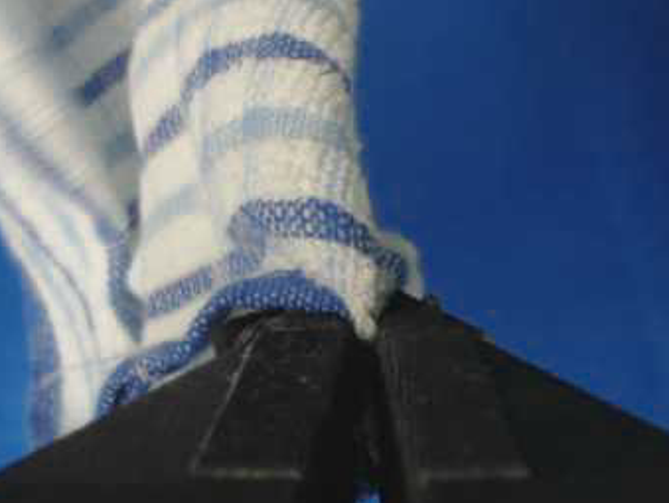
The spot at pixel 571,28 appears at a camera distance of 40.0 centimetres.
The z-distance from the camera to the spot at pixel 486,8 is 39.9 centimetres.
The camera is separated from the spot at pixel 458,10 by 39.8 centimetres.
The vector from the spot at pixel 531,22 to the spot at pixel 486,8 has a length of 1.5 centimetres.
